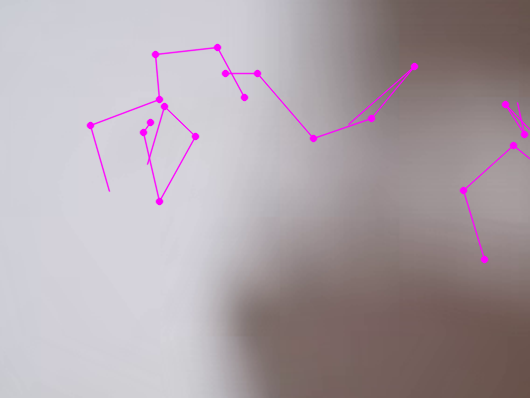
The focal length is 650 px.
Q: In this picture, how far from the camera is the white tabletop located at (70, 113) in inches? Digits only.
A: 5.1
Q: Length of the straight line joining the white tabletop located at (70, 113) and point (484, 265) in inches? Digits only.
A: 3.2
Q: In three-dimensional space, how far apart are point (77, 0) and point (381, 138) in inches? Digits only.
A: 2.5
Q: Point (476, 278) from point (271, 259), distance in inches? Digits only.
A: 1.3
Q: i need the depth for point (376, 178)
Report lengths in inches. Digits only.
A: 4.0
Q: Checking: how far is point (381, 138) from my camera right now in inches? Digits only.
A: 3.9
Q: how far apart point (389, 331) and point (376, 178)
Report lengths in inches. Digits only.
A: 1.0
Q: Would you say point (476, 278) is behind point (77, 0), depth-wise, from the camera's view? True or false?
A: false
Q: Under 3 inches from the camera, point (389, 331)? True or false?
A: false
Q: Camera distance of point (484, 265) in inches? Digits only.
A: 3.8
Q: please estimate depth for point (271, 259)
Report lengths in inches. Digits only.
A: 4.5
